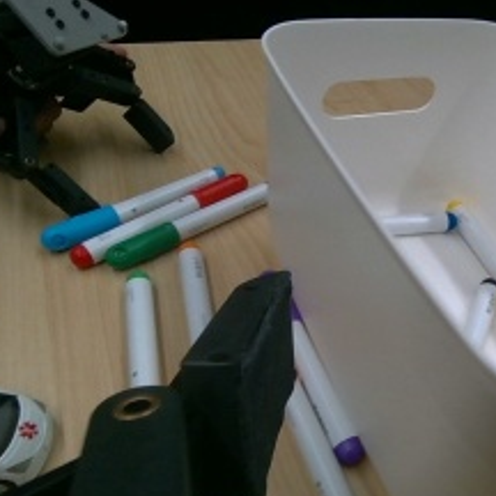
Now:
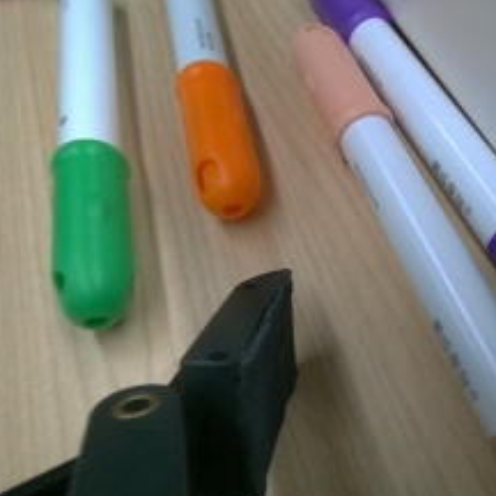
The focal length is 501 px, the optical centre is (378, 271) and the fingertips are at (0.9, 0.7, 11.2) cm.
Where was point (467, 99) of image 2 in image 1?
[332, 374]
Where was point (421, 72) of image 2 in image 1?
[313, 354]
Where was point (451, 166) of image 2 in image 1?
[321, 408]
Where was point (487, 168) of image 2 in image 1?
[337, 410]
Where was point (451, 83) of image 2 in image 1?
[326, 363]
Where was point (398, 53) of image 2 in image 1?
[304, 343]
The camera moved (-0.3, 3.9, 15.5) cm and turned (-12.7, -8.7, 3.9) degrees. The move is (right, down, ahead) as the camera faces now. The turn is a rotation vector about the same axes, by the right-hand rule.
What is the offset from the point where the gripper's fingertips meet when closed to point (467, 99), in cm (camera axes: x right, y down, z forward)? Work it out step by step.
Same point in image 1: (332, 374)
Lens distortion: small
Without the rotation = (332, 374) rotated by (12.7, 8.7, -3.9) degrees = (412, 262)
Shift in y = 262 - 99 = 163 px
Pixels from centre = 262 - 271 = -9 px
Depth = (focal length * move down - pixels from centre * move ahead) / shift = (501 * 3.9 - (-9) * 15.5) / 163 = (1953.9 - (-139.5)) / 163 = 2093.4 / 163 = 12.8 cm
Right of the camera = (x - centre x) * depth / focal length = (467 - 378) * 12.8 / 501 = 2.3 cm
Down from the camera = (y - centre y) * depth / focal length = (99 - 271) * 12.8 / 501 = -4.4 cm
Offset = (right, down, depth) - fingertips = (2.3, -4.4, 12.8) - (0.9, 0.7, 11.2) = (1.4, -5.1, 1.6) cm
Between the fingers? no
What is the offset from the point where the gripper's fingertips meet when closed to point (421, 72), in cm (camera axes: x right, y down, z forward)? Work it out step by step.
Same point in image 1: (313, 354)
Lens distortion: small
Without the rotation = (313, 354) rotated by (12.7, 8.7, -3.9) degrees = (392, 243)
Shift in y = 243 - 72 = 171 px
Pixels from centre = 243 - 271 = -28 px
Depth = (focal length * move down - pixels from centre * move ahead) / shift = (501 * 3.9 - (-28) * 15.5) / 171 = (1953.9 - (-434)) / 171 = 2387.9 / 171 = 14.0 cm
Right of the camera = (x - centre x) * depth / focal length = (421 - 378) * 14.0 / 501 = 1.2 cm
Down from the camera = (y - centre y) * depth / focal length = (72 - 271) * 14.0 / 501 = -5.6 cm
Offset = (right, down, depth) - fingertips = (1.2, -5.6, 14.0) - (0.9, 0.7, 11.2) = (0.3, -6.3, 2.8) cm
Between the fingers? no
